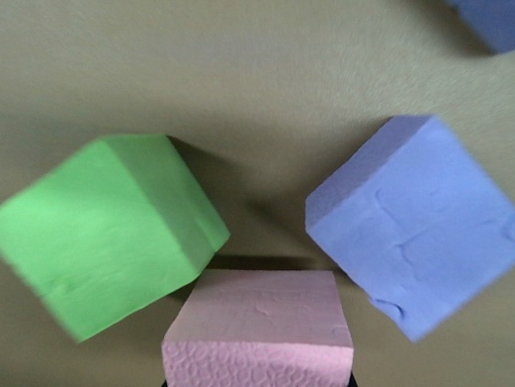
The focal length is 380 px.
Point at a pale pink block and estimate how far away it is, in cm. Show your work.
Pixel: (257, 347)
Edge pixels: (164, 368), (351, 368)
Apparent span = 351 - 164 = 187 px
Physical span ≈ 5.9 cm
Distance = focal length × physical span / apparent span = 380 × 5.9 / 187 = 12.0 cm
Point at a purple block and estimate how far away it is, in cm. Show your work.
Pixel: (412, 219)
Edge pixels: (353, 278), (482, 168)
Apparent span = √((482 - 353)² + (278 - 168)²) = 170 px
Physical span ≈ 5.7 cm
Distance = focal length × physical span / apparent span = 380 × 5.7 / 170 = 12.7 cm
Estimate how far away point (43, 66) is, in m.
0.176
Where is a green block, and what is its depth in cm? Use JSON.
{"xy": [119, 228], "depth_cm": 13.6}
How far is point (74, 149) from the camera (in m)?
0.186
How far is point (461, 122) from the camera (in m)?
0.177
